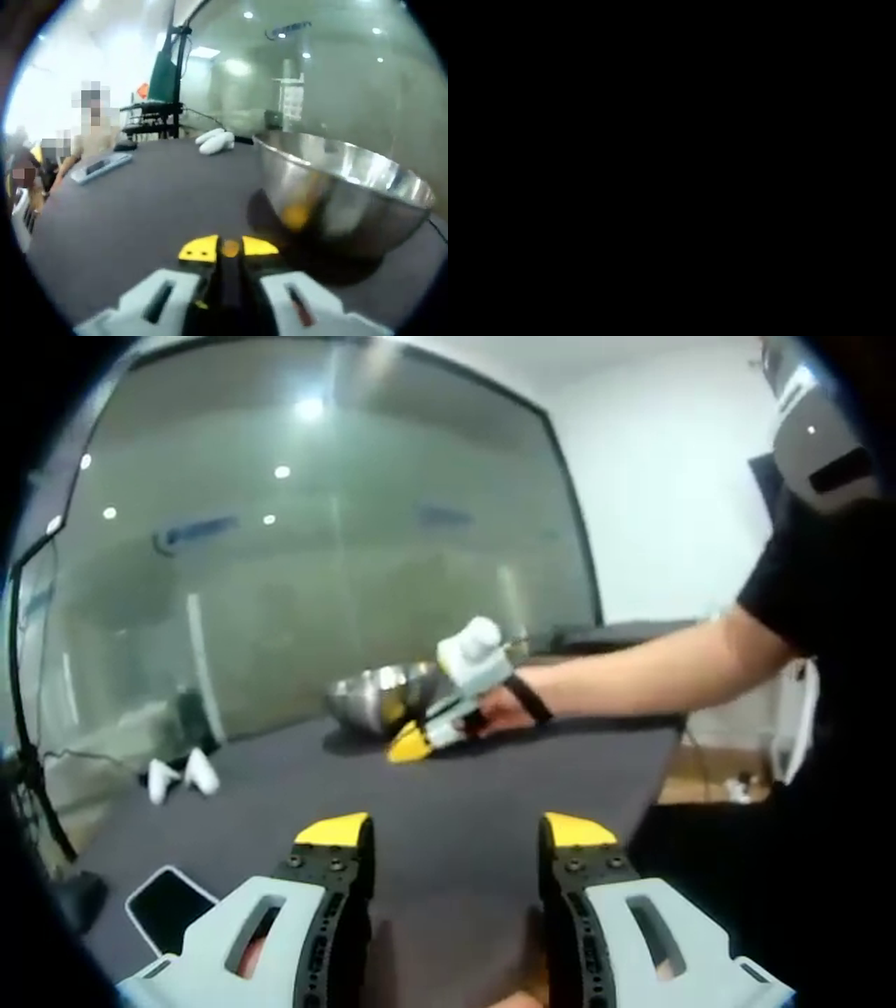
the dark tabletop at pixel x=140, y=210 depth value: 14.5 centimeters
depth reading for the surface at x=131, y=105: 52.5 centimeters
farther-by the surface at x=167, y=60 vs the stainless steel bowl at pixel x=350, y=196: 50.5 centimeters
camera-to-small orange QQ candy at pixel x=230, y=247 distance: 11.2 centimeters
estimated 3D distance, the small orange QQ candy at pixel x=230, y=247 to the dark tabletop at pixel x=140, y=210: 11.1 centimeters
